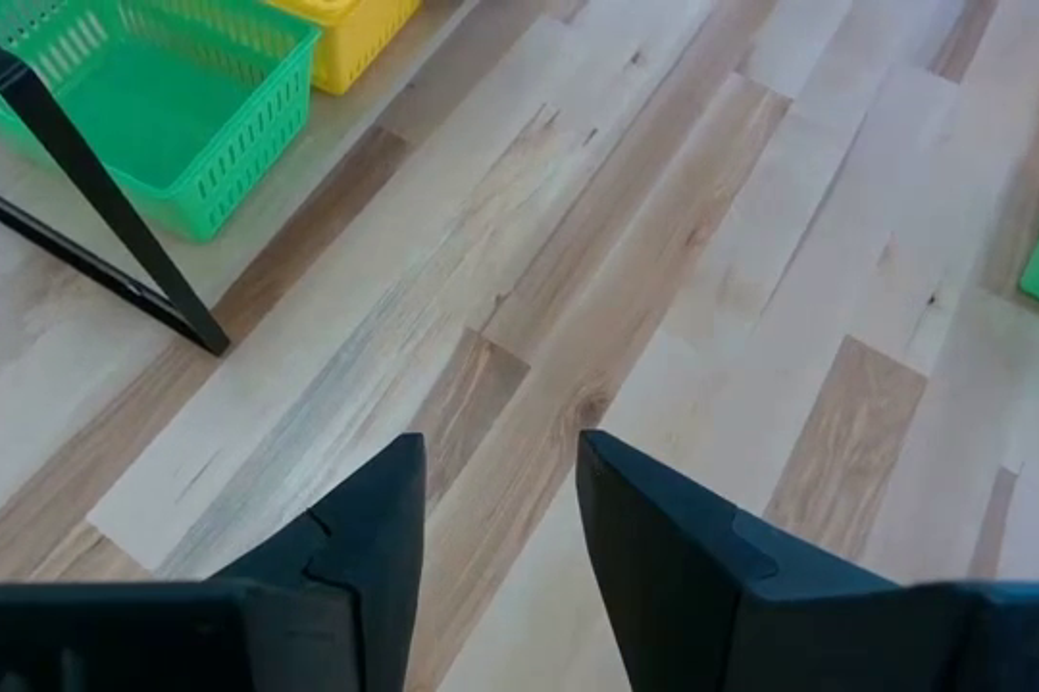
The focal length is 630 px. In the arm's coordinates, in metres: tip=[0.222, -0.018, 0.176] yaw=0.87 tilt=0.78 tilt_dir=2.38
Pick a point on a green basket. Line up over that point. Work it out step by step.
Green basket: pixel (177, 75)
Going straight down, the gripper lands at: (439, 570)
Error right in the image ≈ -0.154 m
Error up in the image ≈ 0.264 m
Image right, in the arm's axes = (cos(yaw), sin(yaw)) = (cos(0.87), sin(0.87)) = (0.645, 0.764)
Image up, in the arm's axes = (-sin(yaw), cos(yaw)) = (-0.764, 0.645)
Move = error right × image right + error up × image up = -0.154 × (0.645, 0.764) + 0.264 × (-0.764, 0.645) = (-0.301, 0.053) m
Target = tip + move = (0.222, -0.018) + (-0.301, 0.053) = (-0.079, 0.035) m
Length of the move = √((-0.301)² + 0.053²) = 0.306 m
Already lined up (within 0.02 m)? 0.306 ≥ 0.02, so no
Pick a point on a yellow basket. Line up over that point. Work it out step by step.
Yellow basket: pixel (345, 54)
Going straight down, the gripper lands at: (439, 570)
Error right in the image ≈ -0.054 m
Error up in the image ≈ 0.241 m
Image right, in the arm's axes = (cos(yaw), sin(yaw)) = (cos(0.87), sin(0.87)) = (0.645, 0.764)
Image up, in the arm's axes = (-sin(yaw), cos(yaw)) = (-0.764, 0.645)
Move = error right × image right + error up × image up = -0.054 × (0.645, 0.764) + 0.241 × (-0.764, 0.645) = (-0.219, 0.114) m
Target = tip + move = (0.222, -0.018) + (-0.219, 0.114) = (0.003, 0.096) m
Length of the move = √((-0.219)² + 0.114²) = 0.247 m
Already lined up (within 0.02 m)? 0.247 ≥ 0.02, so no
